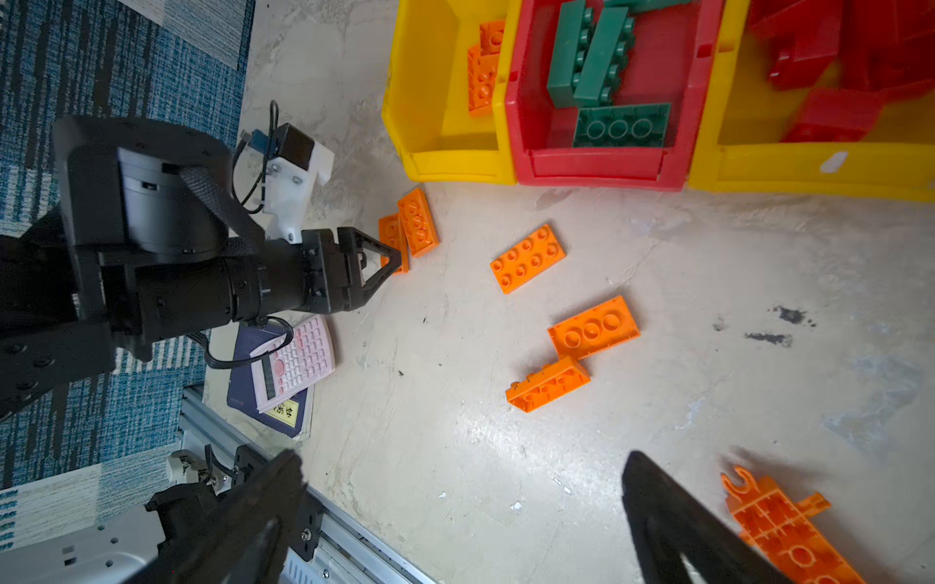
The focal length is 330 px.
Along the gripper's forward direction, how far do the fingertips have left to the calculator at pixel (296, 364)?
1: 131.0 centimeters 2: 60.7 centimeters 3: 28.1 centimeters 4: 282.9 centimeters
3
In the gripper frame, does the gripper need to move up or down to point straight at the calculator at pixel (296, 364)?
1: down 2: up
1
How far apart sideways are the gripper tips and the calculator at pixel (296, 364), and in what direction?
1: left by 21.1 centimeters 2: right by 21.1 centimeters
1
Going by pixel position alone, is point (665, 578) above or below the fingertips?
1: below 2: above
1
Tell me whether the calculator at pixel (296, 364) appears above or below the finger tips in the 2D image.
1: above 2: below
1
